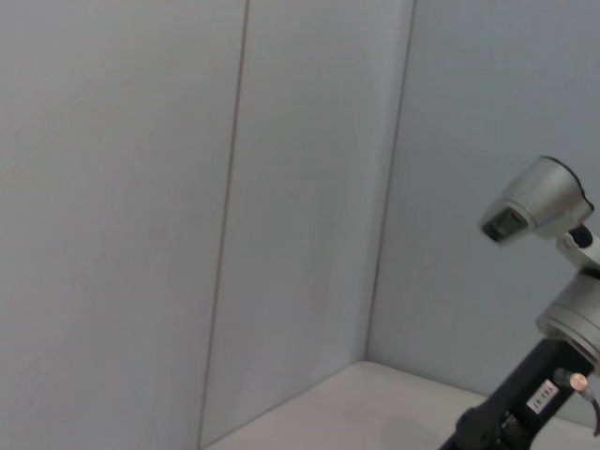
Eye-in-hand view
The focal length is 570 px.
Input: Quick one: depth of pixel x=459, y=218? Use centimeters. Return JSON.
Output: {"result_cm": 74.4}
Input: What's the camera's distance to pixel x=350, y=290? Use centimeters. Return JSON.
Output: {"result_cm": 73.9}
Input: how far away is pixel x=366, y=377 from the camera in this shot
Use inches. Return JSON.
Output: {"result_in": 30.4}
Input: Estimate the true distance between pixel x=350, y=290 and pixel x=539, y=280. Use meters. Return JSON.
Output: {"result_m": 0.230}
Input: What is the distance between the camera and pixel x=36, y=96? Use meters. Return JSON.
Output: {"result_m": 0.310}
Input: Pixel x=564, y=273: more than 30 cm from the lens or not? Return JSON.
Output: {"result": true}
